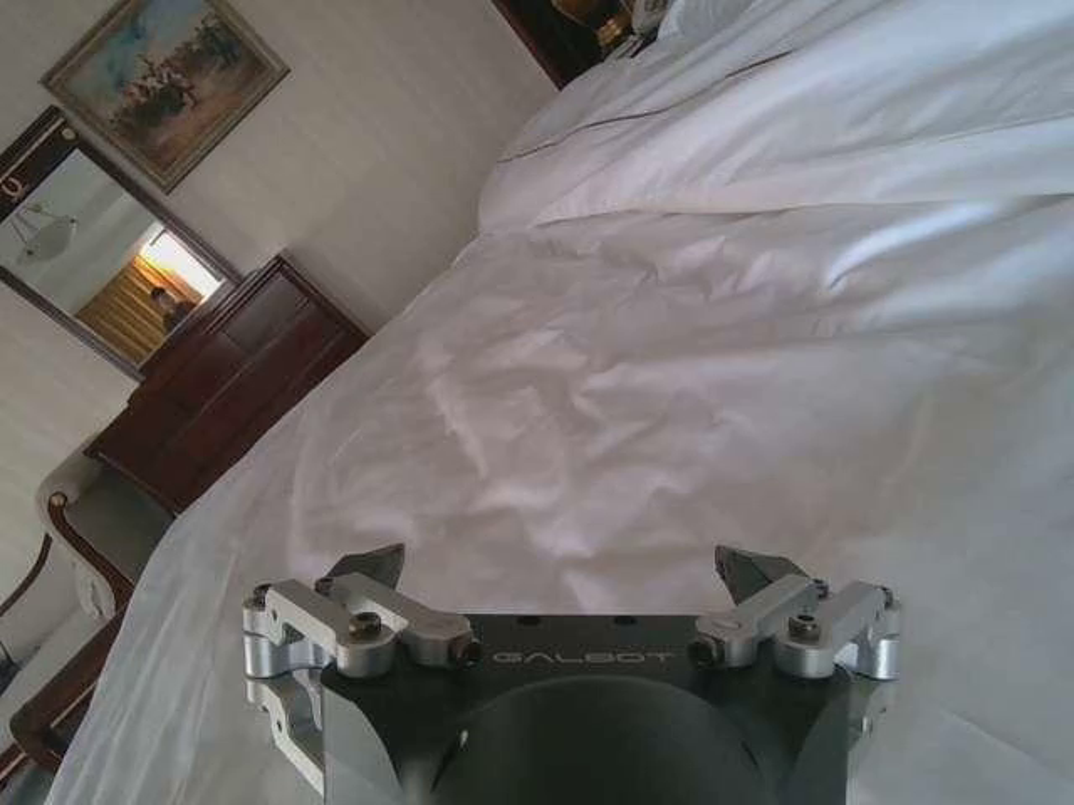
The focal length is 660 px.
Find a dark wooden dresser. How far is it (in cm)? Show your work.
Pixel: (271, 339)
Opposite edges: (124, 472), (318, 292)
Span in the image = √((318 - 124)² + (472 - 292)²) = 265 px
Actual span ≈ 113.3 cm
Distance from the camera = focal length × actual span / span in the image = 660 × 113.3 / 265 = 282.2 cm
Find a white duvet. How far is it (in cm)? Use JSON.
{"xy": [755, 309], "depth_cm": 51.8}
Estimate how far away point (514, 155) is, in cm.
131.4
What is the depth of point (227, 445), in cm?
288.4
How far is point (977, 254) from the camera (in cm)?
38.4
